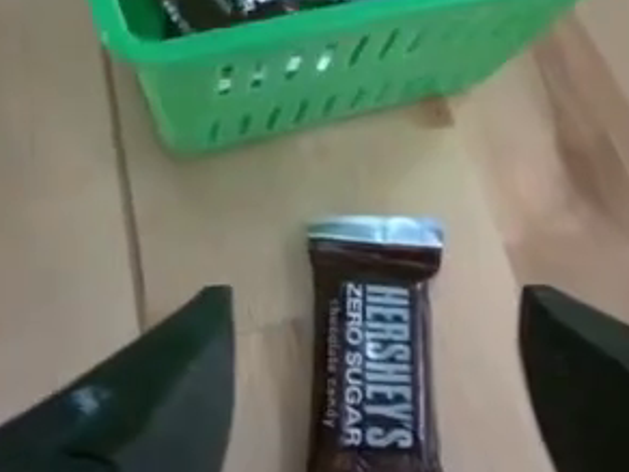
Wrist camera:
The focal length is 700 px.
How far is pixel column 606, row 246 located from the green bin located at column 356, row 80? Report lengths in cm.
8 cm
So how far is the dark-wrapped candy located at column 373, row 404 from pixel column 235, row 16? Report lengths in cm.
9 cm
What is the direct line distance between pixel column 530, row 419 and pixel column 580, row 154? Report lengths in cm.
7 cm
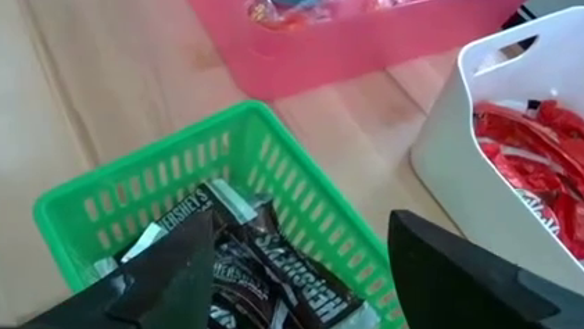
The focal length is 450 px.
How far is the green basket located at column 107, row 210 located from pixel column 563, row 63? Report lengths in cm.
30 cm
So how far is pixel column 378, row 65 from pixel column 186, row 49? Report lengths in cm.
14 cm
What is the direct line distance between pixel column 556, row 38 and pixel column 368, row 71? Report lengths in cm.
12 cm
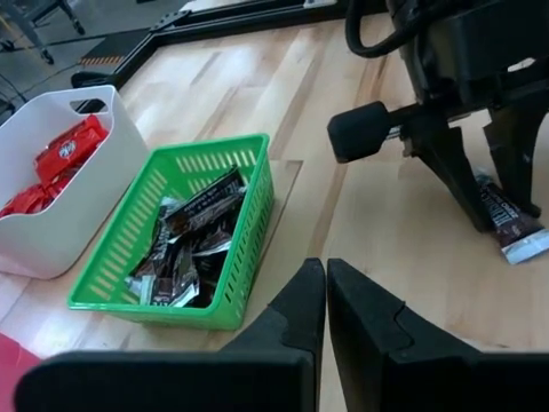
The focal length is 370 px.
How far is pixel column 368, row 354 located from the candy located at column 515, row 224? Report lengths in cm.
22 cm
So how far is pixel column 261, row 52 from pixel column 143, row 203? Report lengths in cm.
31 cm
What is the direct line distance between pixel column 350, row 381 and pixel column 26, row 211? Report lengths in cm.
41 cm
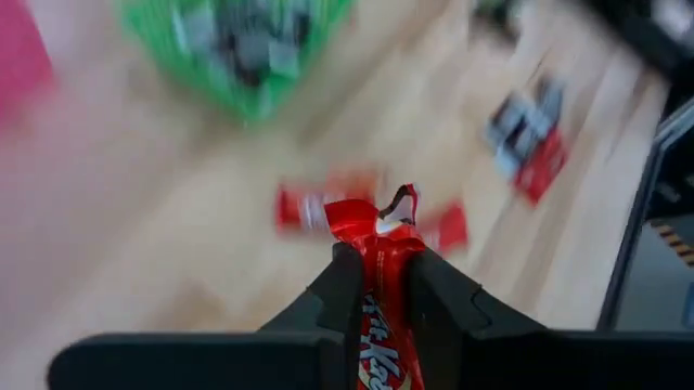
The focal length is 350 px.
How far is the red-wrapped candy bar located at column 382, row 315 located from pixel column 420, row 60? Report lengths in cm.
32 cm
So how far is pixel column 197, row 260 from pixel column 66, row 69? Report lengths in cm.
17 cm
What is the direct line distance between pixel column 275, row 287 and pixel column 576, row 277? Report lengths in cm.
29 cm
